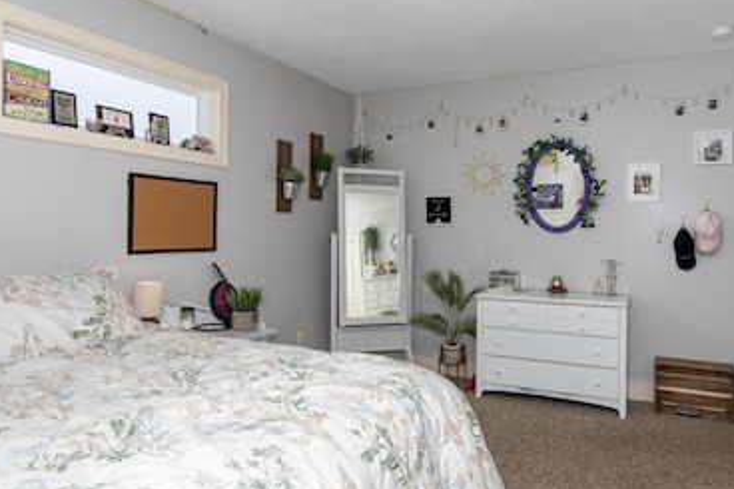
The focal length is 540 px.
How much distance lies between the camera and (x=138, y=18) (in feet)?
10.4

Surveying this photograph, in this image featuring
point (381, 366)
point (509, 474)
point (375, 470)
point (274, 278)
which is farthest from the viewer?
point (274, 278)

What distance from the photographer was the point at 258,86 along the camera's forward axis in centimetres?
402

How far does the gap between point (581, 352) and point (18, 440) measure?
3.32 meters

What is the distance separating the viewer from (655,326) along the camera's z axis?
12.7 ft

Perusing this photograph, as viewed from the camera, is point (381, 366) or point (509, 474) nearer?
point (381, 366)

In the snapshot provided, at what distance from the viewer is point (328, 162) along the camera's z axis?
15.0 feet

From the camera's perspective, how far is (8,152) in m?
2.64

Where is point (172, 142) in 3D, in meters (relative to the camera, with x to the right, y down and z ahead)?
(-1.19, -0.65, 3.51)

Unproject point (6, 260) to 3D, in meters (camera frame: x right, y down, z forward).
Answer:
(-1.60, 0.06, 2.64)

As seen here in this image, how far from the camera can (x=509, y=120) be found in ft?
14.5

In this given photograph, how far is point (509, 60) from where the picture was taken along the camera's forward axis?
3975 mm

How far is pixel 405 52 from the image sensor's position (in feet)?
12.7

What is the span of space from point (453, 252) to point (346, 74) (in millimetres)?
1770

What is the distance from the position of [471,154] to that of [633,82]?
1402mm

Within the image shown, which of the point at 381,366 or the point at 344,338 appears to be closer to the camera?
the point at 381,366

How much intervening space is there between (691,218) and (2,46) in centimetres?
424

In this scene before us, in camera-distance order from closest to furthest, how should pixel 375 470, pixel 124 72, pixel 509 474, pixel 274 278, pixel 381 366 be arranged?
pixel 375 470 < pixel 381 366 < pixel 509 474 < pixel 124 72 < pixel 274 278

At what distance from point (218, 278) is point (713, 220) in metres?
3.44

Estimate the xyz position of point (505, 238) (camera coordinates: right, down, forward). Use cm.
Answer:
(119, -6, 446)

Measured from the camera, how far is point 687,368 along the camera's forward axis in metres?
3.56

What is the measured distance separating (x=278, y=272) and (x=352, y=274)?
669 mm

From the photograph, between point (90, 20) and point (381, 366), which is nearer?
point (381, 366)
